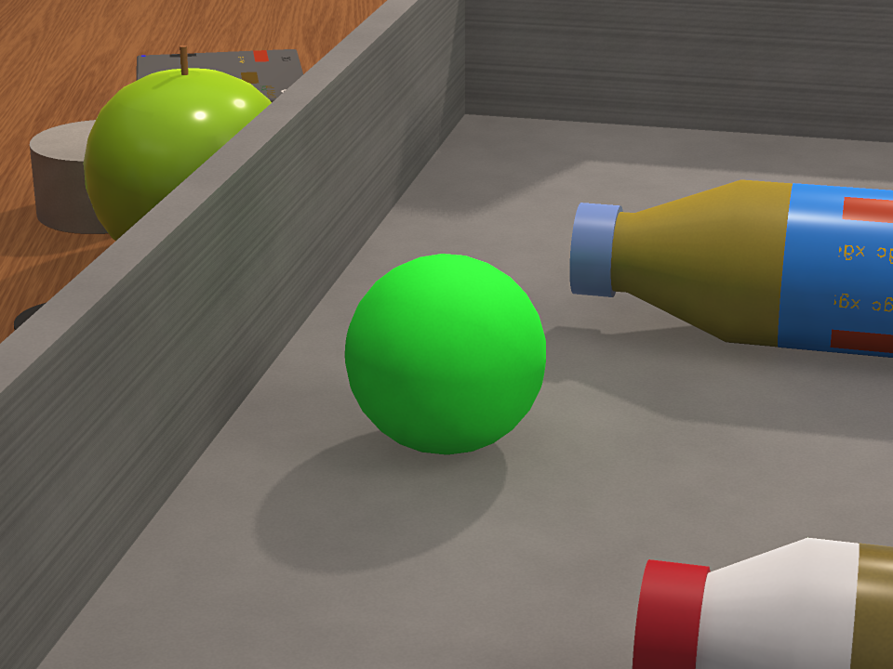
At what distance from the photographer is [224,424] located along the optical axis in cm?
53.1

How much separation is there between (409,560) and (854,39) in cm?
39.6

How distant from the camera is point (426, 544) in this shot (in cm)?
46.8

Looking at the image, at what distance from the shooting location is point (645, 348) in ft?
1.904

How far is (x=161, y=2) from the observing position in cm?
102.5

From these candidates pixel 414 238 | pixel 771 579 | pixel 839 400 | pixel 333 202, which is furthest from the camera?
pixel 414 238

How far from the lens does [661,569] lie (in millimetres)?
383

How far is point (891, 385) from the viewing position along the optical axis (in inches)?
21.85

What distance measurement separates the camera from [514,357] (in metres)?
0.488

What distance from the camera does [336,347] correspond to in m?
0.582

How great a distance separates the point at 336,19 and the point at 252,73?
194mm

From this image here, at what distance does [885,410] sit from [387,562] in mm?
170

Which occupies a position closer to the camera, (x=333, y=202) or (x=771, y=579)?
(x=771, y=579)

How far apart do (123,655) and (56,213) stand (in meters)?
0.299

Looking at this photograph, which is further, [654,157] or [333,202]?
[654,157]

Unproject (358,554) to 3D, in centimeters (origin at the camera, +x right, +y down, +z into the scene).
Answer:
(-2.3, 5.7, 46.4)

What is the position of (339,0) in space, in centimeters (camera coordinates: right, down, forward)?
(-6.1, -19.1, 102.8)
